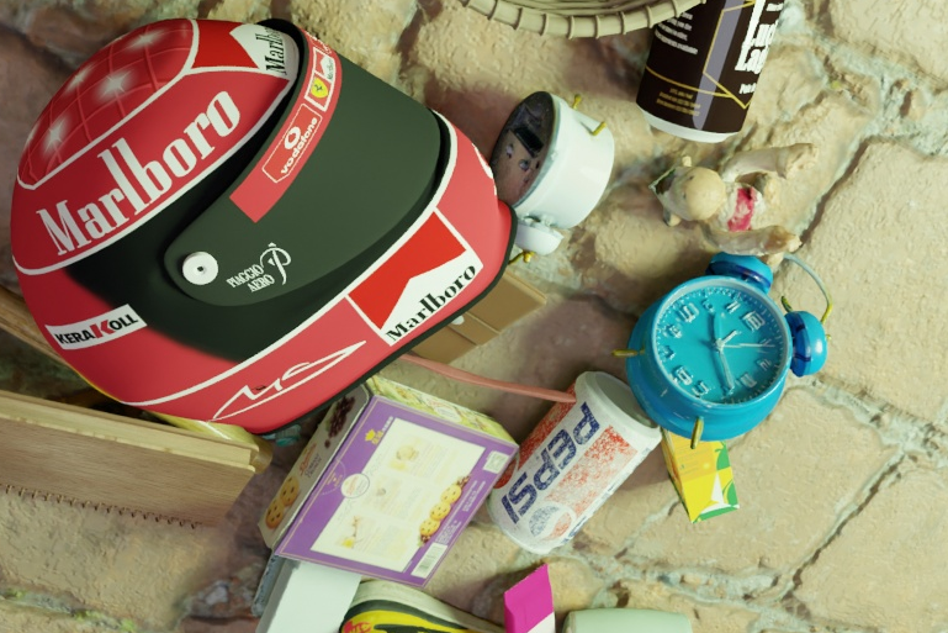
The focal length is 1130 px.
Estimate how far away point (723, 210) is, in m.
0.75
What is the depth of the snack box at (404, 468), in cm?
84.1
